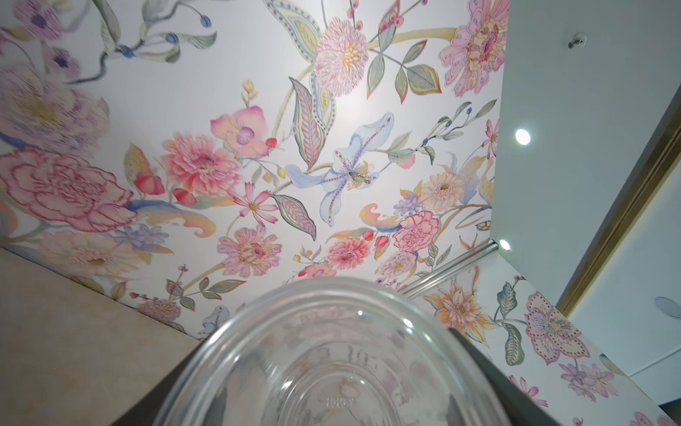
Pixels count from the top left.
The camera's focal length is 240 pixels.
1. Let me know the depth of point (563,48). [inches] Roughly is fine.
around 48 in
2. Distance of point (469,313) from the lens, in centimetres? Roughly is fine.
around 76 cm
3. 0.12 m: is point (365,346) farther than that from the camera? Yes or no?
no
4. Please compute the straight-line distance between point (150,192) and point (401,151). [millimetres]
around 484 mm
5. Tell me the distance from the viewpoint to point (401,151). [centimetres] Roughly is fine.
around 53 cm
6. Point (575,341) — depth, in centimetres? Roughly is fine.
around 63 cm
